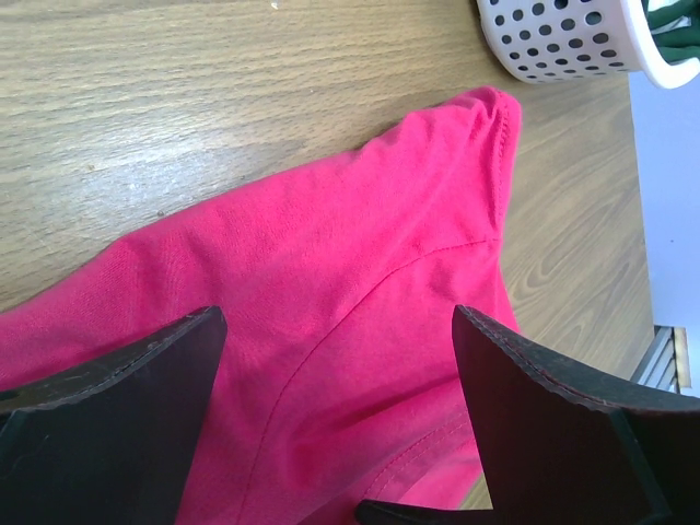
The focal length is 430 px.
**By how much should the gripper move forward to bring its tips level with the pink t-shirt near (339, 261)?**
3.4 cm

